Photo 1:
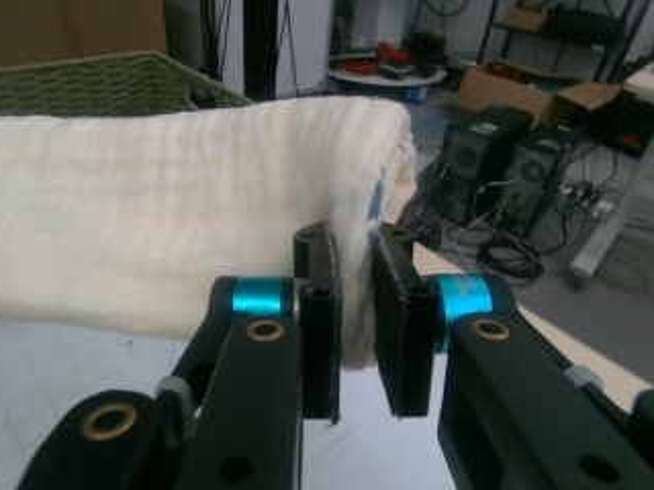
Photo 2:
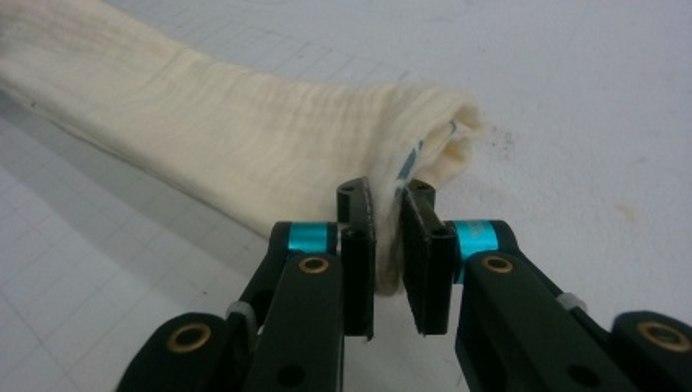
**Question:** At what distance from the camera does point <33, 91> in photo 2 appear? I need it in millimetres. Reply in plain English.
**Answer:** It's about 198 mm away.

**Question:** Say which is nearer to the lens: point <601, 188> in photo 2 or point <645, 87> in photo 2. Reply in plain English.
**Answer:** The nearer one is point <601, 188> in photo 2.

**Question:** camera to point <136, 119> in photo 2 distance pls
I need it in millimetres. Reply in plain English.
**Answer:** It's 179 mm away.

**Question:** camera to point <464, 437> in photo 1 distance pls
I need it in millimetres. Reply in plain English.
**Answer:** It's roughly 68 mm from the lens.

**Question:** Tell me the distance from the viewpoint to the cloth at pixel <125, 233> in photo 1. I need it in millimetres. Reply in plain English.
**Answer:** I'd estimate 149 mm.

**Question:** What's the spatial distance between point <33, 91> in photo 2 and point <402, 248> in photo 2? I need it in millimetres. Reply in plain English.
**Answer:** They're about 227 mm apart.

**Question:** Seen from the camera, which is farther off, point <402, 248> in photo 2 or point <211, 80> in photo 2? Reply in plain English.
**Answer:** Point <211, 80> in photo 2 is the more distant one.

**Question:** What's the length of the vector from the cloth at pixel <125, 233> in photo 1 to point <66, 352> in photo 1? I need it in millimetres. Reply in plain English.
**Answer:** Around 238 mm, point to point.

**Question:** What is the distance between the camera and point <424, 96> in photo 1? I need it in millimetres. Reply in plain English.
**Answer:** Roughly 2982 mm.

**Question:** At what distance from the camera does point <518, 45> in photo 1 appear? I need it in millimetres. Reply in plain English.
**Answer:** Close to 3034 mm.

